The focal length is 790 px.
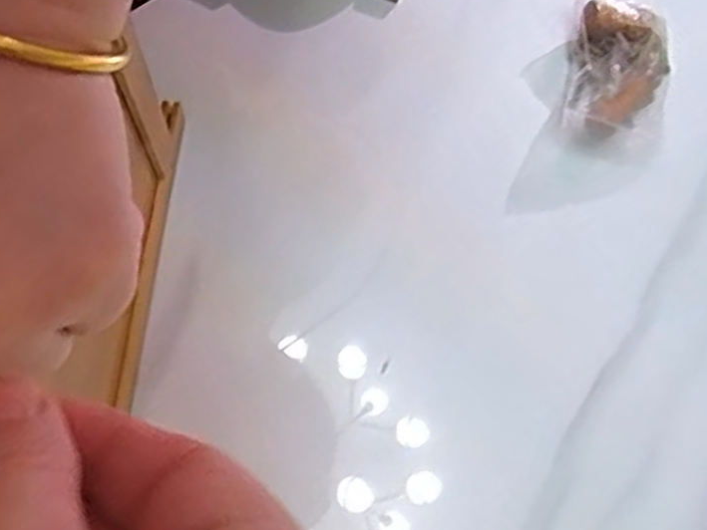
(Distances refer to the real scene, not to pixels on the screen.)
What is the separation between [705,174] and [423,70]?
0.532 ft

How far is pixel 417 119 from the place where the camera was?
0.451 m

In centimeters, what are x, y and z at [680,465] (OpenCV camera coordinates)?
(15.2, 9.2, 39.1)

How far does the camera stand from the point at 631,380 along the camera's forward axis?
1.349ft

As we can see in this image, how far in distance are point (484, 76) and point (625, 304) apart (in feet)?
0.483

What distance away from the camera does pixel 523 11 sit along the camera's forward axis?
1.530ft

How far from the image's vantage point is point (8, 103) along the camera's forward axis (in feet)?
0.453

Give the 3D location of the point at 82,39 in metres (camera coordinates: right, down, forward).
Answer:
(-0.054, -0.045, 0.150)

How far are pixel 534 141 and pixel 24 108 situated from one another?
0.344 meters

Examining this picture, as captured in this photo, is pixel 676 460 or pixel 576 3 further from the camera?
pixel 576 3

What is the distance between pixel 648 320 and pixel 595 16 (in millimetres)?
172

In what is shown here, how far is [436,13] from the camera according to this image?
462 millimetres

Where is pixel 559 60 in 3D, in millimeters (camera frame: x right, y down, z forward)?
(118, -119, 455)

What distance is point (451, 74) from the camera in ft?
1.498

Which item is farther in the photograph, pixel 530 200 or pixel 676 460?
pixel 530 200

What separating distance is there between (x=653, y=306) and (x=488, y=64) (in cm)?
16.0

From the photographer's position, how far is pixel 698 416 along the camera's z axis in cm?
39.3

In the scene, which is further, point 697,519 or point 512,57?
point 512,57

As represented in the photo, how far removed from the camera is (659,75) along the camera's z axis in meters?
0.436

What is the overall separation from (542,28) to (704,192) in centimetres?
12.9

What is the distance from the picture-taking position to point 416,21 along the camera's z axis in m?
0.460
